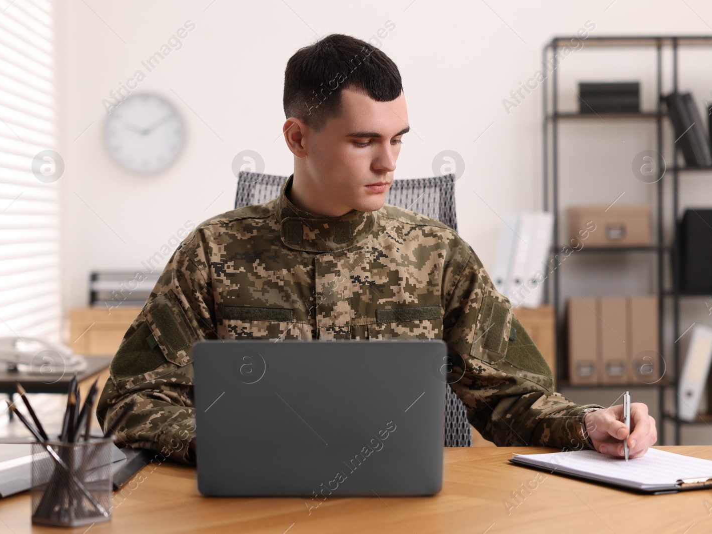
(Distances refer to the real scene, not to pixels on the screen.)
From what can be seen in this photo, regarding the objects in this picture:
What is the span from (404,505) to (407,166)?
8.06 feet

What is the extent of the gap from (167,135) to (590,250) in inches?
75.4

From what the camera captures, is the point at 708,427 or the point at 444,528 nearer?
the point at 444,528

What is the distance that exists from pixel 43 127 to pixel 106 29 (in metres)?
0.56

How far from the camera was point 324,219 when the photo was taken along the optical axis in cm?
133

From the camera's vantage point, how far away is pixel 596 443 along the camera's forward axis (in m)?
1.02

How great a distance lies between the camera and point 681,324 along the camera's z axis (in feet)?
10.5

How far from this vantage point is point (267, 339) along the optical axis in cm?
130

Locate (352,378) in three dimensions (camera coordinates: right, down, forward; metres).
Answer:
(0.00, 0.12, 0.75)

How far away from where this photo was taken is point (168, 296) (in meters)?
1.24

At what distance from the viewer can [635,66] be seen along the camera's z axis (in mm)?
3183

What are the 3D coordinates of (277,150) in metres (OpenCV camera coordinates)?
(-0.34, -0.51, 3.05)

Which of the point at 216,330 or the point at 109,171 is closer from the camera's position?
the point at 216,330

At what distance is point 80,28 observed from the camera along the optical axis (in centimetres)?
308

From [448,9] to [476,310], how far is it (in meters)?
2.17

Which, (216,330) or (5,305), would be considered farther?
(5,305)

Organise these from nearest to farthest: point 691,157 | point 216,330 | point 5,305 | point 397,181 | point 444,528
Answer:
point 444,528
point 216,330
point 397,181
point 5,305
point 691,157

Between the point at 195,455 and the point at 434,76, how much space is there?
2.50 m

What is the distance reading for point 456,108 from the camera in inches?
124

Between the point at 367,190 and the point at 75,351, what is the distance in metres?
2.05

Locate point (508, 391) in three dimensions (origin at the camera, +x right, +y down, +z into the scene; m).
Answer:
(0.26, 0.22, 1.22)

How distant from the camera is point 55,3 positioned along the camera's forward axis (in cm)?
297

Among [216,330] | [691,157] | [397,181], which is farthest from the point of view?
[691,157]
